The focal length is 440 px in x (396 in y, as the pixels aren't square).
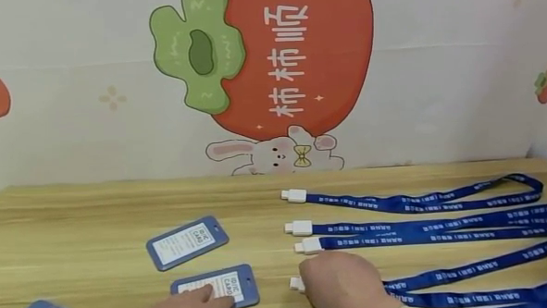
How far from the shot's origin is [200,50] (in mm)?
643

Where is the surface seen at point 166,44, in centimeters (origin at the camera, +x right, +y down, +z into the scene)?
(-15.9, -18.0, 63.3)

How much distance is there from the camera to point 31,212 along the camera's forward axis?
74.6 cm

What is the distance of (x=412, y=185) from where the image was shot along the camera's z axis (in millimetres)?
770

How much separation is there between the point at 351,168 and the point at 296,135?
5.52 inches

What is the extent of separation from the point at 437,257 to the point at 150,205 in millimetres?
453

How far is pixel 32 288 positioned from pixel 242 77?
1.408 ft

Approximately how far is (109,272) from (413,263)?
424 mm

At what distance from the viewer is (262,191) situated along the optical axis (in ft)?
2.515

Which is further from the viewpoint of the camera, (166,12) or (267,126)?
(267,126)

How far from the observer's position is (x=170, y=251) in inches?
26.33

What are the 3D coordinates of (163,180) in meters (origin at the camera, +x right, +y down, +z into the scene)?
(-0.195, 0.049, 0.797)

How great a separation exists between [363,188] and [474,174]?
0.697 feet

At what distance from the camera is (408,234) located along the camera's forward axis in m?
0.679

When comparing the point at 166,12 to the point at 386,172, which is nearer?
the point at 166,12

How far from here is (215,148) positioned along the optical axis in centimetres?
76.9

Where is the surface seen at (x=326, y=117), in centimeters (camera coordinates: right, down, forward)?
(9.0, -6.9, 73.6)

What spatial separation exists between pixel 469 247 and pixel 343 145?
10.48 inches

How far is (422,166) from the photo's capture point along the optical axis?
2.725 feet

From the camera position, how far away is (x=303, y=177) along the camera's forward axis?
31.37 inches
